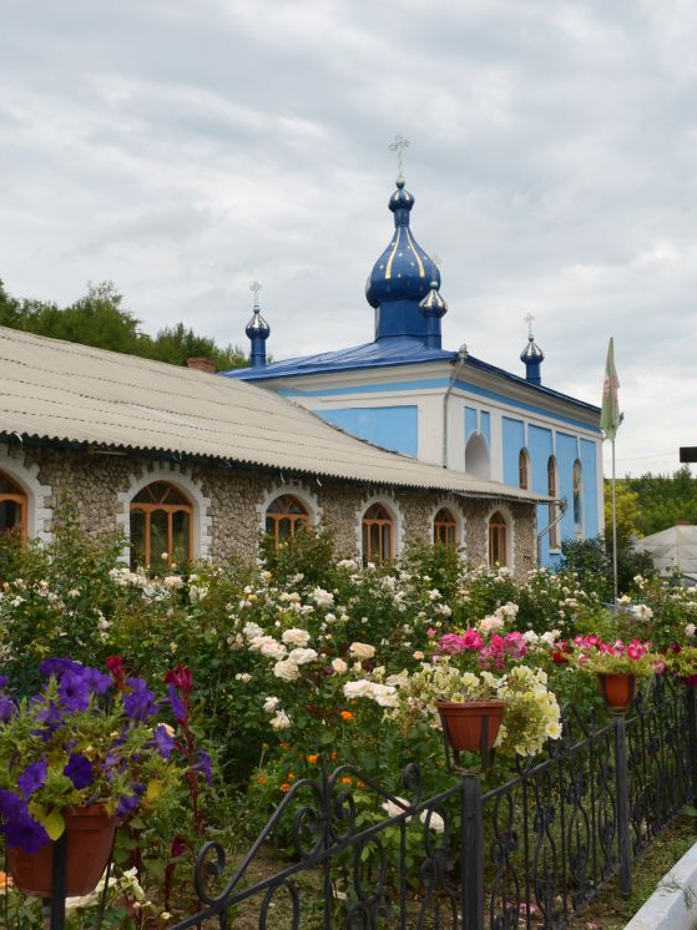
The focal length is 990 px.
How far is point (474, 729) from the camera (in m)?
3.711
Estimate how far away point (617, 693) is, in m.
5.105
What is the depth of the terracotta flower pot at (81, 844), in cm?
206.6
